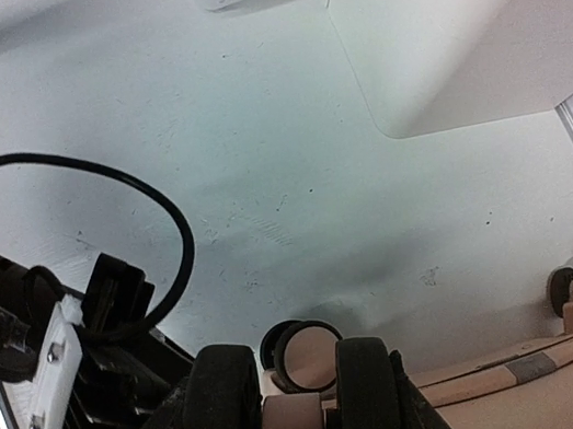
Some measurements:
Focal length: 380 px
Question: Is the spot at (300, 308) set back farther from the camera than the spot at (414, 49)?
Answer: yes

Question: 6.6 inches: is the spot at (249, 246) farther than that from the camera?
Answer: yes

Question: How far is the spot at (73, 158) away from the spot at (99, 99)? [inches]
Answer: My estimate is 2.7 inches.

